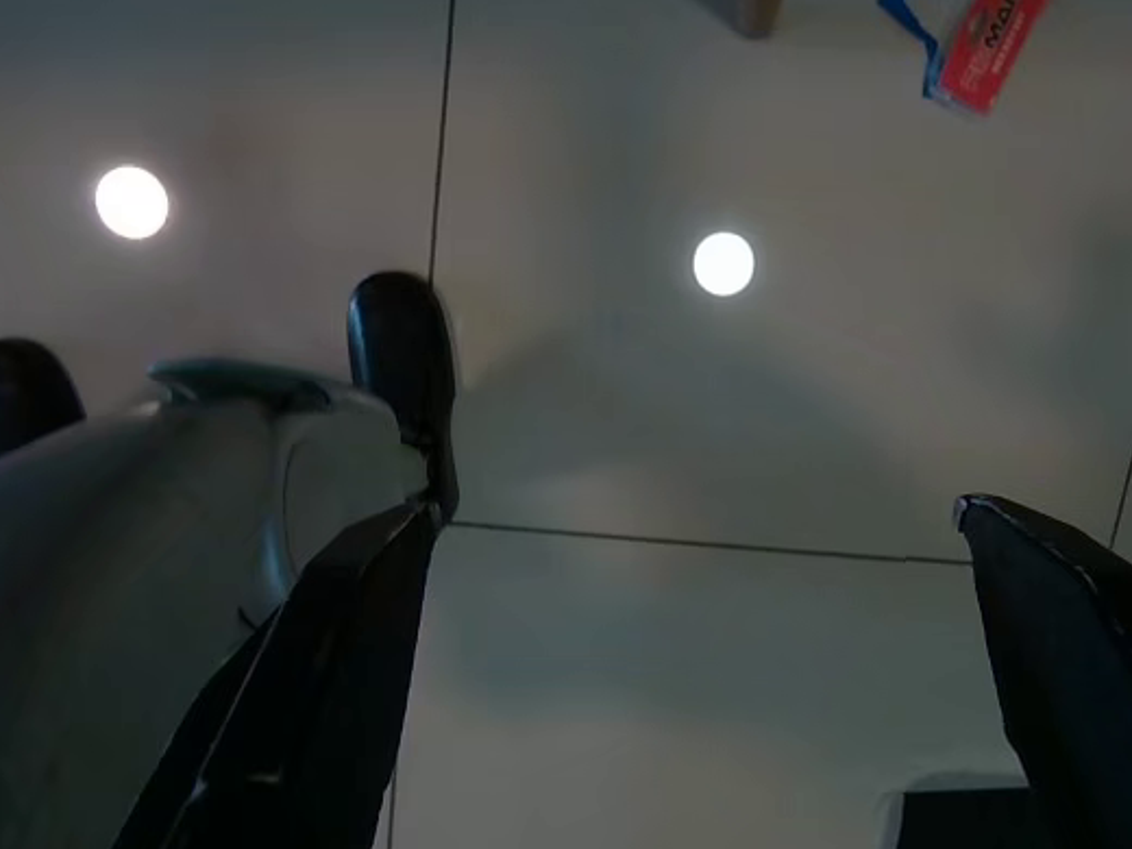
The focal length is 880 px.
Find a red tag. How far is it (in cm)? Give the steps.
Location: (982, 51)
Endpoints: (963, 24), (1017, 53)
Apparent size = √((1017 − 963)² + (53 − 24)²) = 61 px
Physical size ≈ 4.5 cm
Depth = focal length × physical size / apparent size = 880 × 4.5 / 61 = 64.9 cm
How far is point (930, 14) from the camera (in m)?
0.620
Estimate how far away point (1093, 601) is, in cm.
8.3
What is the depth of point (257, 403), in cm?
28.8
